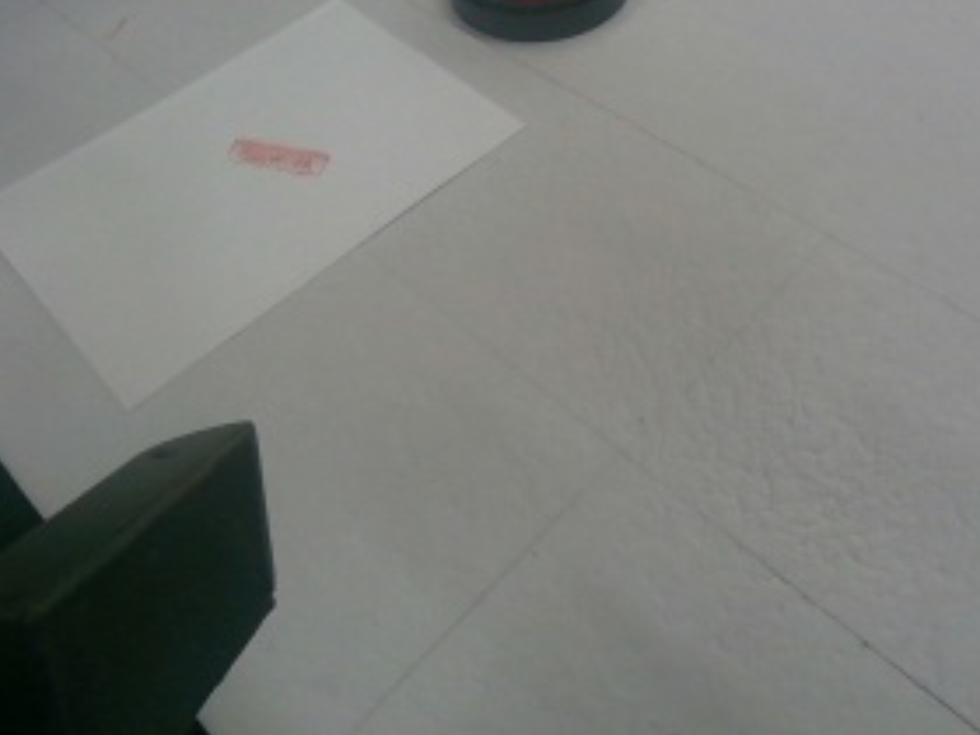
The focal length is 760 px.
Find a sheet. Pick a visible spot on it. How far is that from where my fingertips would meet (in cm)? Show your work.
Where the fingertips would meet: pixel (632, 445), depth ≈ 11.2 cm
Sheet: pixel (243, 194), depth ≈ 23.9 cm
Forward = object depth - fingertip depth = 23.9 - 11.2 = 12.7 cm
Right of the fingertips ≈ -11.3 cm
Down from the fingertips ≈ -7.2 cm
Straight-line distance = √(forward² + right² + down²) = √(12.7² + (-11.3)² + (-7.2)²) = 18.5 cm
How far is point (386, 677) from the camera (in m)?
0.17
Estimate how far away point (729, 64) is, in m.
0.26
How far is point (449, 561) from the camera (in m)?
0.18
